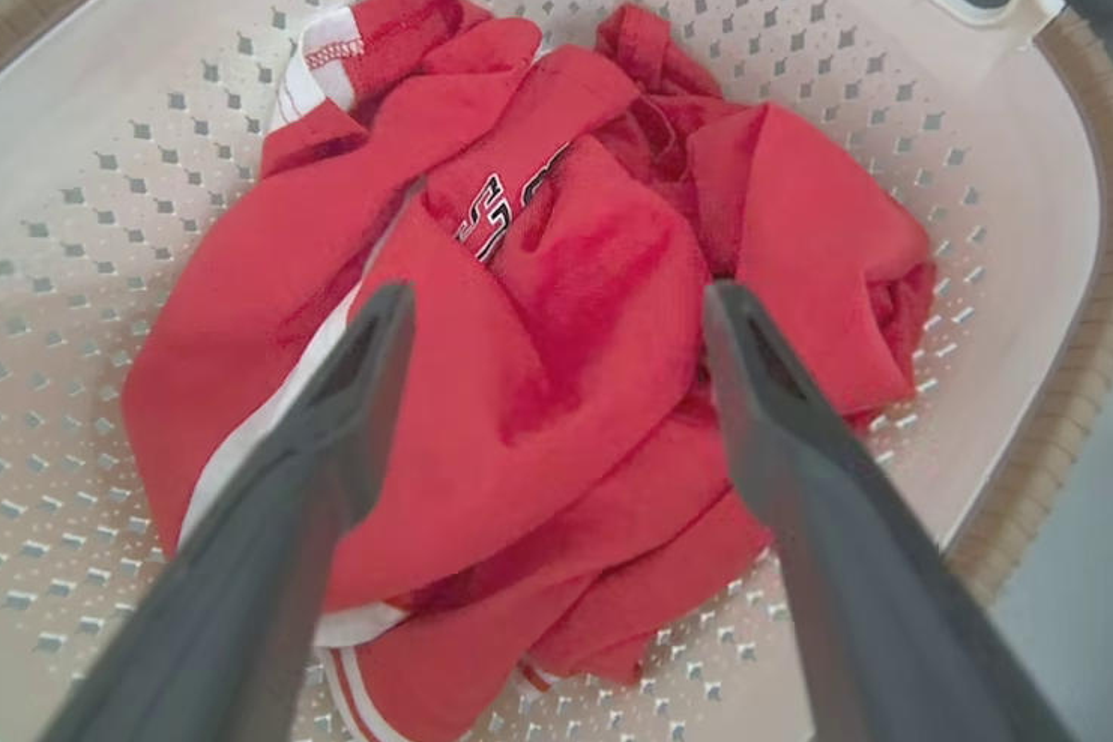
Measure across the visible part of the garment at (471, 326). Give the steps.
Actual size ≈ 20.0 cm
Edge pixels: (268, 136), (735, 574)
Apparent size = sqrt((735 - 268)^2 + (574 - 136)^2) = 640 px
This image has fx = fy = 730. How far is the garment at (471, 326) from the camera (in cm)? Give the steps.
Distance from the camera = focal length * actual size / apparent size = 730 * 20.0 / 640 = 22.8 cm
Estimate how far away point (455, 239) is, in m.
0.233
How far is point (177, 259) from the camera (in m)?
0.242
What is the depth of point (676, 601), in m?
0.208
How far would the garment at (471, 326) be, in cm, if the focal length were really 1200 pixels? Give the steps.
Distance from the camera = focal length * actual size / apparent size = 1200 * 20.0 / 640 = 37.5 cm
